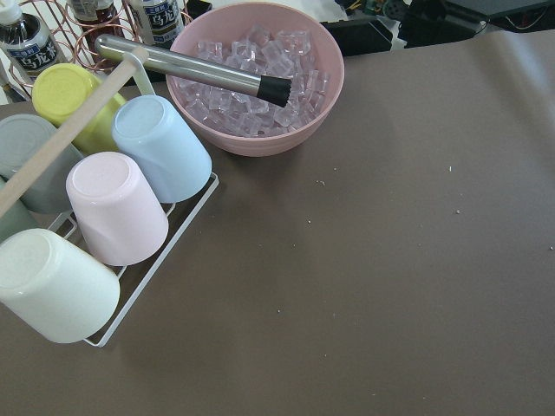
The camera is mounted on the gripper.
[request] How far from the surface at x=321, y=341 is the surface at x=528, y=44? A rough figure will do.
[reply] 54 cm
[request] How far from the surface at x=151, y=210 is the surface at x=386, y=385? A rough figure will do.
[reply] 29 cm
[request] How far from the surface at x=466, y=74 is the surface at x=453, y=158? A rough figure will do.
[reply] 15 cm
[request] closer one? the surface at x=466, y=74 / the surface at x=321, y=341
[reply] the surface at x=321, y=341
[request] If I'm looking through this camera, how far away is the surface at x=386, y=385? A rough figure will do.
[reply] 41 cm
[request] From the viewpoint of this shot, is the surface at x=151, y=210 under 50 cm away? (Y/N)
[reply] Y
